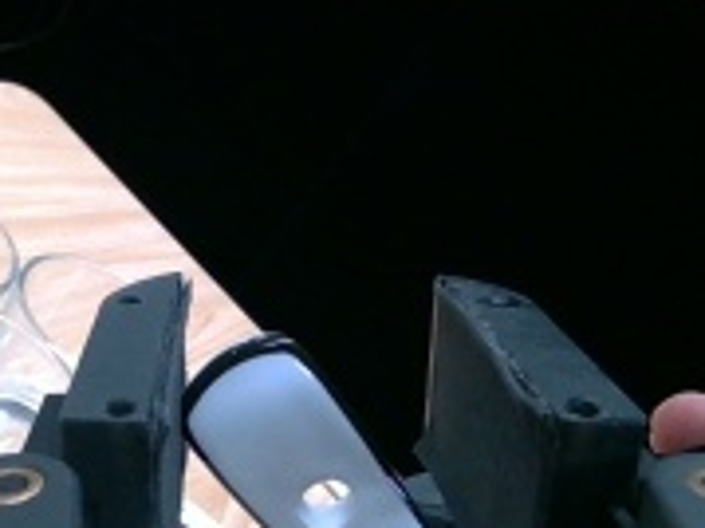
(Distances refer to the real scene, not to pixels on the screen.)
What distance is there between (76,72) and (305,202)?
1.662 feet

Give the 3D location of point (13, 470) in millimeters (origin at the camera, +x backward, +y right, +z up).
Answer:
(-67, -28, -17)

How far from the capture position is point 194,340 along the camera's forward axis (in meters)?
0.520

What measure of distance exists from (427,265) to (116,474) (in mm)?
1234

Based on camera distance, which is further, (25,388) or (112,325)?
(25,388)

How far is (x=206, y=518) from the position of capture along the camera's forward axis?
1.259ft

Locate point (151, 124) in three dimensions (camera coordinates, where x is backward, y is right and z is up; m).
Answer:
(-1.451, -0.349, 0.242)

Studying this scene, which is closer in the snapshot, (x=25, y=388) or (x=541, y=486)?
(x=541, y=486)

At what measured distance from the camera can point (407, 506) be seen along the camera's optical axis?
108mm

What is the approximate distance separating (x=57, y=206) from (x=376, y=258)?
82.4cm

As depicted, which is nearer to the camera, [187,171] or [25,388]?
[25,388]

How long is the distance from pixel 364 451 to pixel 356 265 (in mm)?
1232

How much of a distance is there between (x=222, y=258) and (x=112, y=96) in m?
0.355

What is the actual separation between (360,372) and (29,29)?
857mm

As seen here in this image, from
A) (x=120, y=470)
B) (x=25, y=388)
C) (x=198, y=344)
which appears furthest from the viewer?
(x=198, y=344)

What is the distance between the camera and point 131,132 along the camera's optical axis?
1.467 meters

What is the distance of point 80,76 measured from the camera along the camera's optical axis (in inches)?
58.78

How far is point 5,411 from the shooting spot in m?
0.292

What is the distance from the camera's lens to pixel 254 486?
101 millimetres

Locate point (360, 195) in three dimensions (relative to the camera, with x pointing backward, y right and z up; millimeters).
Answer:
(-1326, 7, 105)

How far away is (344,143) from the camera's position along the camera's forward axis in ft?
4.358

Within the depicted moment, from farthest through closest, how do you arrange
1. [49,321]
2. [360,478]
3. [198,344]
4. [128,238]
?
[128,238], [198,344], [49,321], [360,478]

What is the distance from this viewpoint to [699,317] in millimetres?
1184
